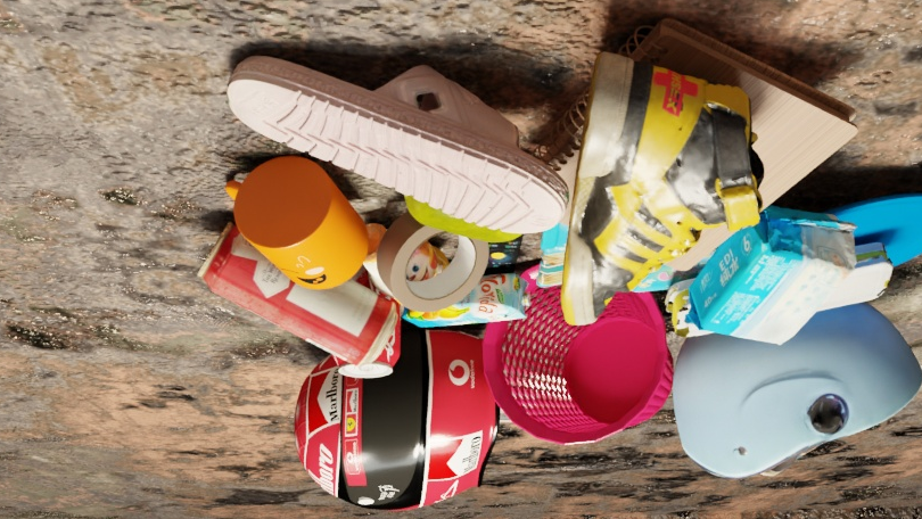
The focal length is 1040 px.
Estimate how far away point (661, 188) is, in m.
0.67
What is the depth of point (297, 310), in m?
0.89
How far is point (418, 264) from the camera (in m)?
0.91
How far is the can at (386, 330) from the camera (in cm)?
101.8
